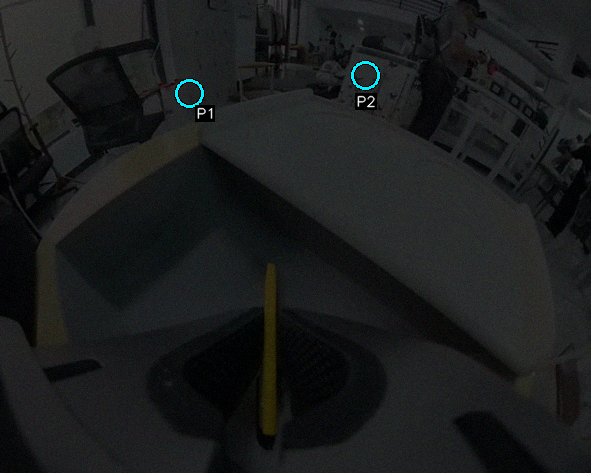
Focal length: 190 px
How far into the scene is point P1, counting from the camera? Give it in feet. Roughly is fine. Roughly 6 ft
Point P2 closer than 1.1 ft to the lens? Yep
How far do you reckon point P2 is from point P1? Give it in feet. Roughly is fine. Roughly 9 ft
